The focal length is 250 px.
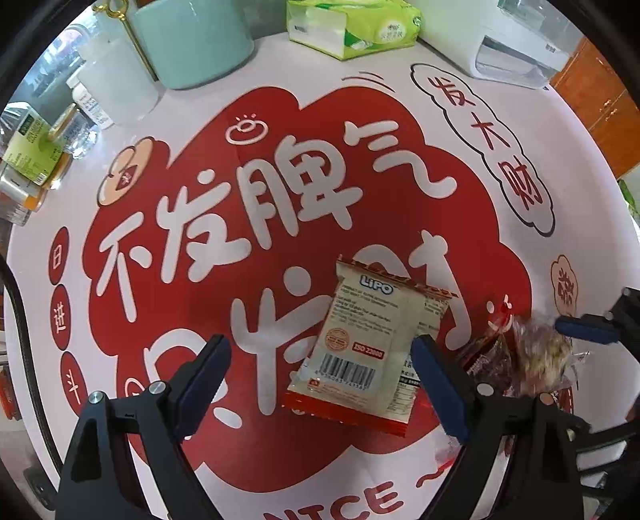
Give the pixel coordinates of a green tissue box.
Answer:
(352, 28)

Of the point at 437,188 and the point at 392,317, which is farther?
the point at 437,188

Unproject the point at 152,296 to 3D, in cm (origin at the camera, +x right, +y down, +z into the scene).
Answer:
(-10.8, 1.7, 13.4)

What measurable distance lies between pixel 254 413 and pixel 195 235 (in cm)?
11.4

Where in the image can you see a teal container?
(192, 43)

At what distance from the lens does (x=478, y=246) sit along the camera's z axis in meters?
0.137

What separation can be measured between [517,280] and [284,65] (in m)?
0.280

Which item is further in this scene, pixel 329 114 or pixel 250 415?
pixel 329 114

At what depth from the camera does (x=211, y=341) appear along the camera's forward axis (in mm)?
99

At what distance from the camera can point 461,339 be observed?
0.125 metres

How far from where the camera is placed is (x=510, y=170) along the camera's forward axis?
5.96 inches

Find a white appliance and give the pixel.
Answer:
[516,43]

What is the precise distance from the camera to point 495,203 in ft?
0.473

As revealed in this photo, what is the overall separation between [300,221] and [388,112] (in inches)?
4.75

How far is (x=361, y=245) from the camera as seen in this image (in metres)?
0.139

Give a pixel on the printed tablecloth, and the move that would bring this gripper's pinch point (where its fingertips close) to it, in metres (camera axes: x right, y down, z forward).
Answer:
(459, 199), offset (0.097, -0.084, 0.014)

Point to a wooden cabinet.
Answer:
(608,107)

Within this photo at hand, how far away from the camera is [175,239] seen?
14.2 centimetres

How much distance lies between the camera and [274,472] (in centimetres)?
10.9

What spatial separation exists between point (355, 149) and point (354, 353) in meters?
0.131

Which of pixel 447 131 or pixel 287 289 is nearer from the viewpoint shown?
pixel 287 289

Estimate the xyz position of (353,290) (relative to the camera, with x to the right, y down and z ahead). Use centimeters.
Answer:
(1.7, 0.9, 11.7)
